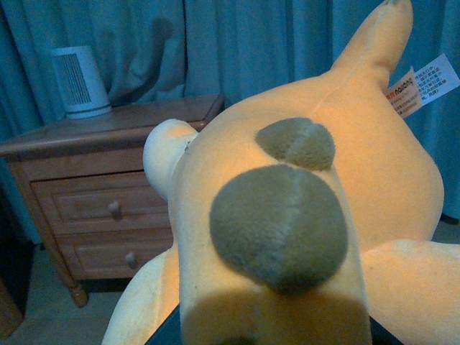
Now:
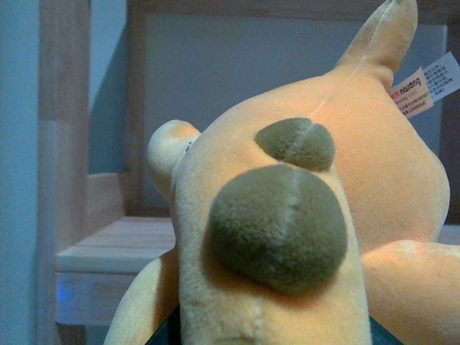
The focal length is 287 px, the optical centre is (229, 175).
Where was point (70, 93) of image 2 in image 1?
out of view
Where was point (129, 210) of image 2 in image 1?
out of view
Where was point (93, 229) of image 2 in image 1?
out of view
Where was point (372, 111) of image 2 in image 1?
moved
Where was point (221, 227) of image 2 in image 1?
on the gripper
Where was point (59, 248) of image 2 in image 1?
out of view
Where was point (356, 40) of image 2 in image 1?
moved
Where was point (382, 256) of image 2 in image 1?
moved
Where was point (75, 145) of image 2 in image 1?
out of view
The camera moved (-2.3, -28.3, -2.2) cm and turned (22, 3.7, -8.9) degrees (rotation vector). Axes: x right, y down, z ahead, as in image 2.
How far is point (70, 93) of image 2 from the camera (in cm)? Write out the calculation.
Match in image 1: out of view, so can't triangulate
Depth by eye ~ 28.9 cm
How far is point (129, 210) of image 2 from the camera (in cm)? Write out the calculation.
Match in image 1: out of view, so can't triangulate
Depth by eye ~ 49.3 cm
